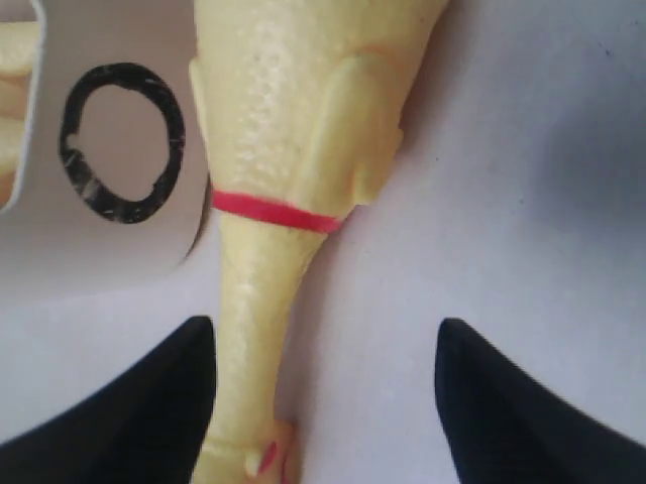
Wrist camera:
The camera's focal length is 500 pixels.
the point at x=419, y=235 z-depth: 7 inches
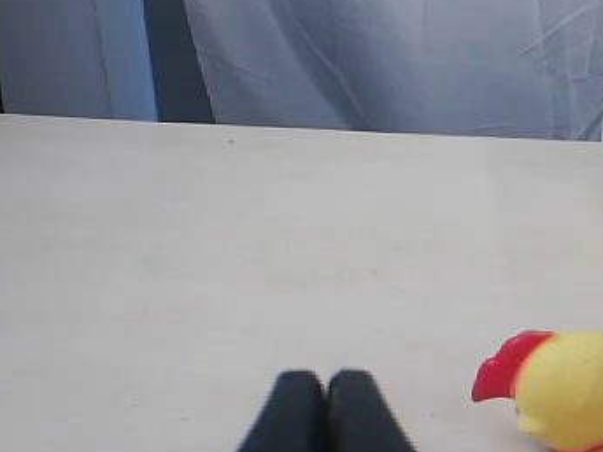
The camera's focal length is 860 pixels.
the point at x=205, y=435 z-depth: 16 inches
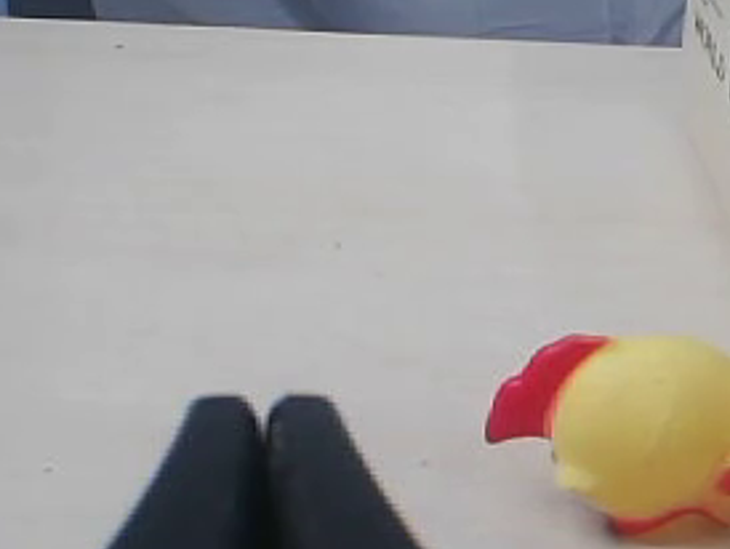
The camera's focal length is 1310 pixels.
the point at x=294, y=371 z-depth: 18 inches
